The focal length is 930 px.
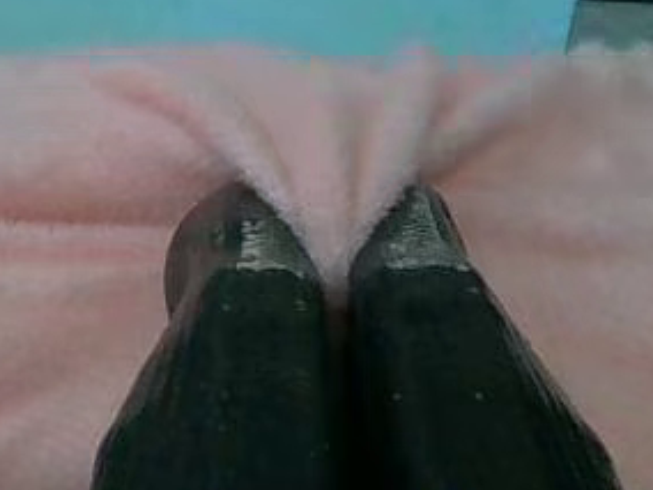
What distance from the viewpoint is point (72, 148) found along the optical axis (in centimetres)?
11.4

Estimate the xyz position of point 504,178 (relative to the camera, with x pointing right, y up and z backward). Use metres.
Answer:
(0.024, 0.009, -0.131)

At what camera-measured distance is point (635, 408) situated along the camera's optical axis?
11.6cm

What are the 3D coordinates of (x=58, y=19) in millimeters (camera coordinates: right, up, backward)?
(-149, 125, -501)

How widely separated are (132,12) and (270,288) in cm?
44.8

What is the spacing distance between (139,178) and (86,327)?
0.062ft

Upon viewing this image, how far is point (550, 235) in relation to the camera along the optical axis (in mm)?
129

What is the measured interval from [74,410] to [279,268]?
3.5cm

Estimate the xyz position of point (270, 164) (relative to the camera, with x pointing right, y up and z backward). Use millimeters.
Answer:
(-6, 8, -93)

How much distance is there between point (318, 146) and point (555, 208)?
0.05 meters

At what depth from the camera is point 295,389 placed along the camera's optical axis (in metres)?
0.06

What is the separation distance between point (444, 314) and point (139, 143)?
0.05m

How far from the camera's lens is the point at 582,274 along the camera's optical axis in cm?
12.8

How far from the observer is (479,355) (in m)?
0.07

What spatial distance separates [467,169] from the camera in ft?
0.42

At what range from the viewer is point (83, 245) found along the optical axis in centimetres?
11.2

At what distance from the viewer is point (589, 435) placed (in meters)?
0.07

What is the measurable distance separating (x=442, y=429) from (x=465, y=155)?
0.219ft
